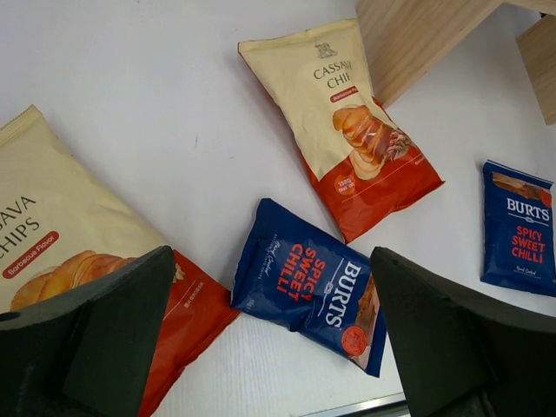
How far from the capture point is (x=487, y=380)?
69mm

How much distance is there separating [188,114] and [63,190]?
17.3 cm

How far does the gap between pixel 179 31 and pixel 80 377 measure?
1.537ft

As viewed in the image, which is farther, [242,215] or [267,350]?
[242,215]

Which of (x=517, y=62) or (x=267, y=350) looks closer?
(x=267, y=350)

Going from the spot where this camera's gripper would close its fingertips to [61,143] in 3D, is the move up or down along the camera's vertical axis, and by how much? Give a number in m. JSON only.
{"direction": "up", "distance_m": 0.085}

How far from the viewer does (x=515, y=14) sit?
71.8 centimetres

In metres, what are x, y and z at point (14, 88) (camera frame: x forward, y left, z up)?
(0.360, 0.285, 0.133)

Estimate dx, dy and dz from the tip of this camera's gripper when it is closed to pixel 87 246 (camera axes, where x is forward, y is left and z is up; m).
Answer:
(0.149, 0.168, -0.011)

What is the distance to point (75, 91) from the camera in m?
0.380

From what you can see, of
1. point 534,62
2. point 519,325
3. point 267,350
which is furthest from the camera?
point 534,62

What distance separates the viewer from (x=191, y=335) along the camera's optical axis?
0.315 m

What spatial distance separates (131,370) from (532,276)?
0.581 metres

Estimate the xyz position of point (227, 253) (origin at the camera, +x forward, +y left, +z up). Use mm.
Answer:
(382, 59, -47)

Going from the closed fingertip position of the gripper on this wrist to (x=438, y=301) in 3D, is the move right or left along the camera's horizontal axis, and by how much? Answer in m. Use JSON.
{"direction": "right", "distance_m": 0.044}

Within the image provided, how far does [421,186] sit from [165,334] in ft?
1.214

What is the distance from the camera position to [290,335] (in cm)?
37.9

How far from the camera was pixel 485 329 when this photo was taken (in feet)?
0.229

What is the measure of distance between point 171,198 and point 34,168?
0.423 feet

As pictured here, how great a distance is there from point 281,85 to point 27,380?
396 millimetres

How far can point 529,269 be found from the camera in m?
0.500

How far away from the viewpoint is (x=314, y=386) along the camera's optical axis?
37.1cm

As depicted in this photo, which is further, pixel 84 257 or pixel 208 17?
pixel 208 17

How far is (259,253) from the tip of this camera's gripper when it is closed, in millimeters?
214

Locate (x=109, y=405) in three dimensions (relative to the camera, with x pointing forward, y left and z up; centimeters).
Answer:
(9.1, 4.6, -5.3)

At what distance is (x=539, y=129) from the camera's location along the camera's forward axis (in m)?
0.634

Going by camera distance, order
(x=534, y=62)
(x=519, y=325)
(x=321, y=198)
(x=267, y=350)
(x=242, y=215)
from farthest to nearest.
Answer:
(x=534, y=62) → (x=321, y=198) → (x=242, y=215) → (x=267, y=350) → (x=519, y=325)
